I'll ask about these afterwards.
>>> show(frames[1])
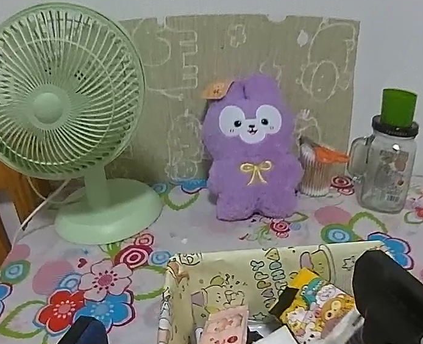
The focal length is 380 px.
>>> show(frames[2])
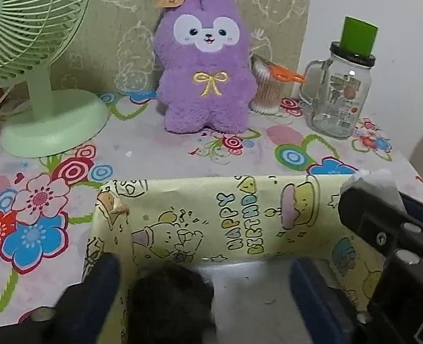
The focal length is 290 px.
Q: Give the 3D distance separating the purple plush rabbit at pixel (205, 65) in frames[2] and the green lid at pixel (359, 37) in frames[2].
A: 22.1 cm
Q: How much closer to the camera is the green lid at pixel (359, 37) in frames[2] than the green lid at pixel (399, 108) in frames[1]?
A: 14.2 cm
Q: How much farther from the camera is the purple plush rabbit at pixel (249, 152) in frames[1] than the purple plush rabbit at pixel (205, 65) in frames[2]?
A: 16.8 cm
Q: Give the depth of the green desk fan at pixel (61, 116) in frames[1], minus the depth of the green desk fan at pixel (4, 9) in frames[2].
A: 20.9 cm
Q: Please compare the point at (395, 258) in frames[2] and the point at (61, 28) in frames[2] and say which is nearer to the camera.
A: The point at (395, 258) in frames[2]
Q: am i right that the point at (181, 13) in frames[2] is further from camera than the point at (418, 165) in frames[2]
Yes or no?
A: No
